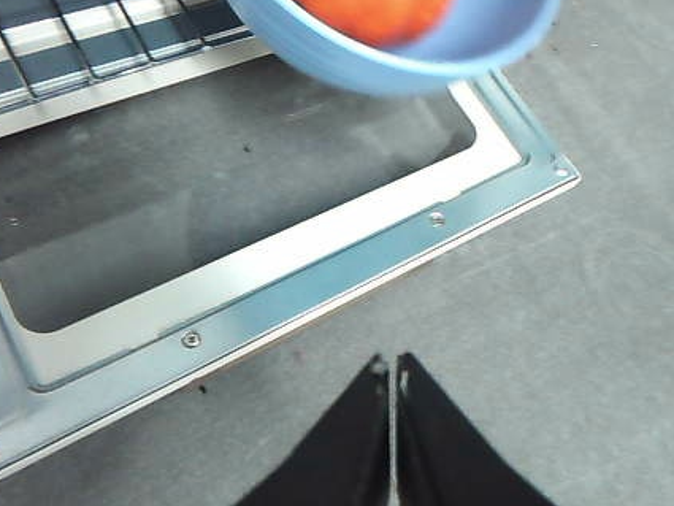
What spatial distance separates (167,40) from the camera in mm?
352

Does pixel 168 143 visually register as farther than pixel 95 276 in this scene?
Yes

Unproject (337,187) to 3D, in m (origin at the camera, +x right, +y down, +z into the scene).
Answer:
(0.000, -0.034, 0.373)

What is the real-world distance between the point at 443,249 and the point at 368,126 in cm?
10.3

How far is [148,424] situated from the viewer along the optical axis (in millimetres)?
311

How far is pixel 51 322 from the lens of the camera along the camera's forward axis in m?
0.32

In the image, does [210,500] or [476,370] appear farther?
[476,370]

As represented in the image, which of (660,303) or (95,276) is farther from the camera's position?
(660,303)

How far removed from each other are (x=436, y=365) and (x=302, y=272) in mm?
87

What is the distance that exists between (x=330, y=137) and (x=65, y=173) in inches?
5.15

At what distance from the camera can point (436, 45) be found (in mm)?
280

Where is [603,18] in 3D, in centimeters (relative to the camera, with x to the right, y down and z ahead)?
(18.0, -15.9, 46.6)

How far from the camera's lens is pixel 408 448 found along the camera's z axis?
103 millimetres

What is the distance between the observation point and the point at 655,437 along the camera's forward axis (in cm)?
35.1

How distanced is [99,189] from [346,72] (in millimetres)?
162

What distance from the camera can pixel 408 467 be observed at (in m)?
0.11

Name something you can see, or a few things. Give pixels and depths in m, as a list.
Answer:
- open door (257,284): 0.299 m
- blue bowl (494,11): 0.280 m

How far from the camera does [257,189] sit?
0.36 meters
